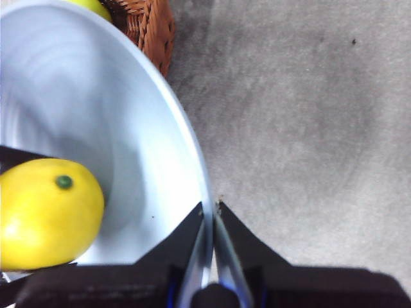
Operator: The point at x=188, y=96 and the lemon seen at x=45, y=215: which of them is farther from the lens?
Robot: The point at x=188, y=96 is further away.
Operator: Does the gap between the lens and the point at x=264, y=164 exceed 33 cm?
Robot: No
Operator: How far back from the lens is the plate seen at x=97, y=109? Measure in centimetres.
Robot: Depth: 17.0 cm.
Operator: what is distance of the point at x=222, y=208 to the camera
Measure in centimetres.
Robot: That's 12.1 cm.
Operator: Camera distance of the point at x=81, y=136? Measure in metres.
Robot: I'd say 0.183 m.
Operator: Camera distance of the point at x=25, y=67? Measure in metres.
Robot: Depth: 0.171 m.
